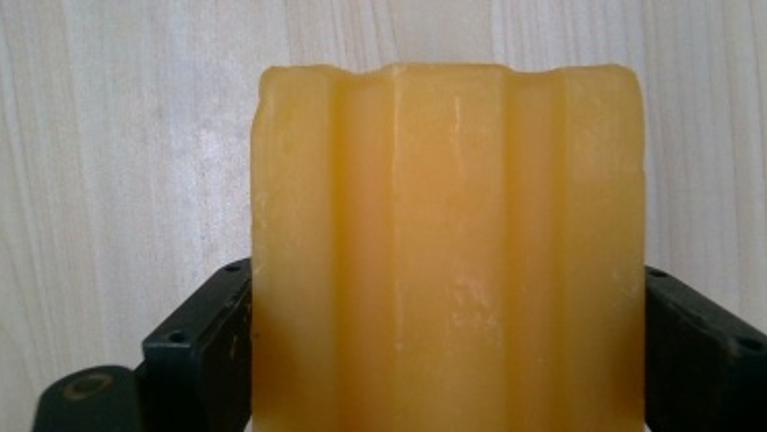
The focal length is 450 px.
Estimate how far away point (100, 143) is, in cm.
16.6
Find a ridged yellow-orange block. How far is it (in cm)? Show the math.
Position in the image: (447, 280)
Endpoints: (253, 280), (643, 280)
Size in pixels = 643 - 253 = 390 px
Physical size ≈ 6.7 cm
Distance from the camera = focal length · physical size / size in pixels = 450 · 6.7 / 390 = 7.7 cm
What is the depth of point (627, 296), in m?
0.076
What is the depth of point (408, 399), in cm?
7.4
